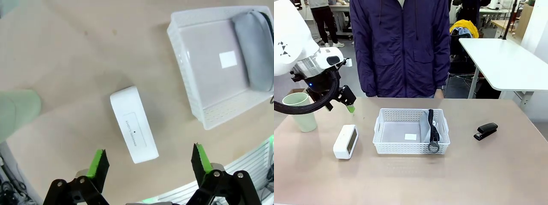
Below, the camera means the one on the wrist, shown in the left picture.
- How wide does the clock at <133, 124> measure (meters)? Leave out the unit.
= 0.047
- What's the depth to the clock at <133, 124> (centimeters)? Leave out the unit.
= 25.3
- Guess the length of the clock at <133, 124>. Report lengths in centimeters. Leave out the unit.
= 13.4
